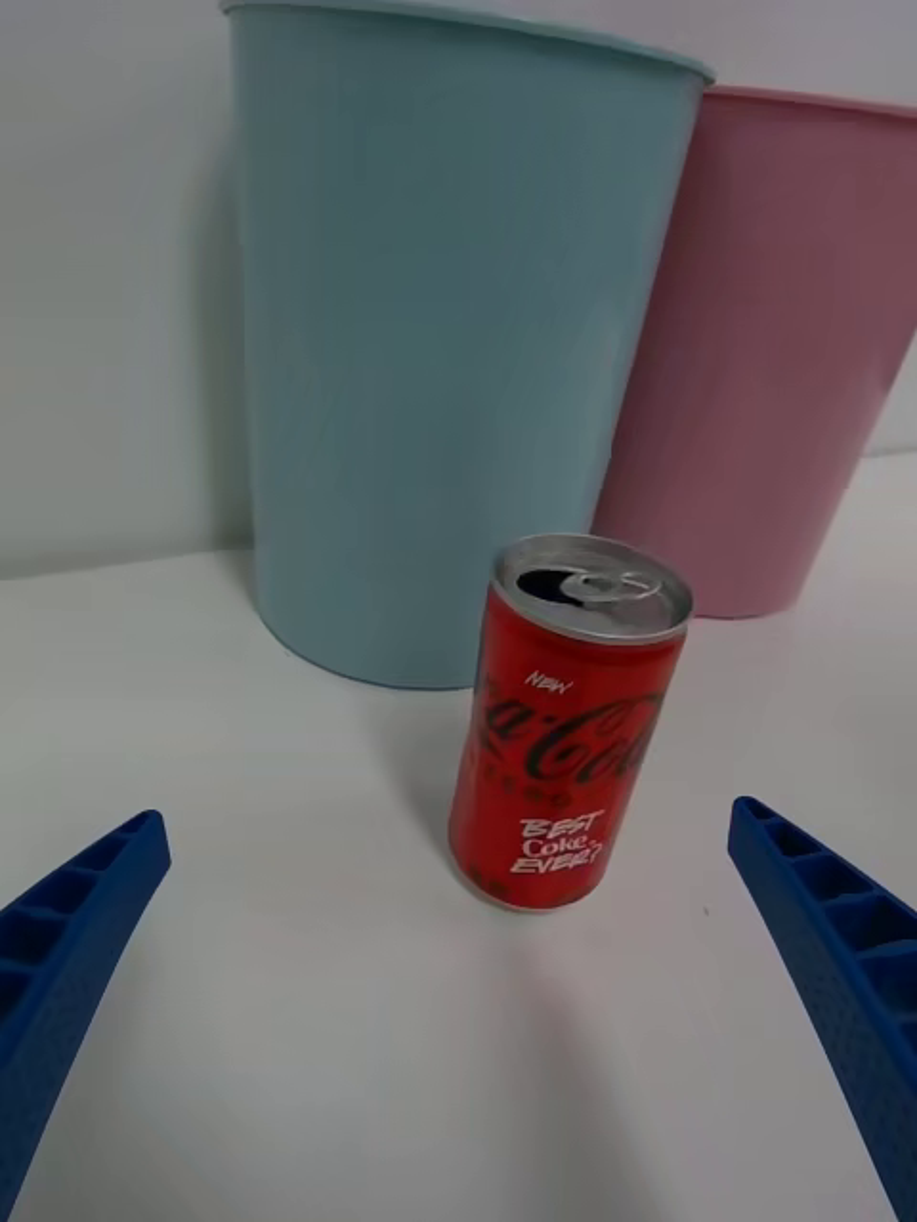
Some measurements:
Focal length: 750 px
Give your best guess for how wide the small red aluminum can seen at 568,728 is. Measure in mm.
47mm.

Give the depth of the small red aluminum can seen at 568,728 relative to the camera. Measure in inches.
7.3in.

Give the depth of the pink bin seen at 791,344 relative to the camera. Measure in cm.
31.4cm.

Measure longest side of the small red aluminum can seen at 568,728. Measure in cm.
11.1cm.

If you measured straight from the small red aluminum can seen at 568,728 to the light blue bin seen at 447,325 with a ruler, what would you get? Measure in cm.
13.3cm.

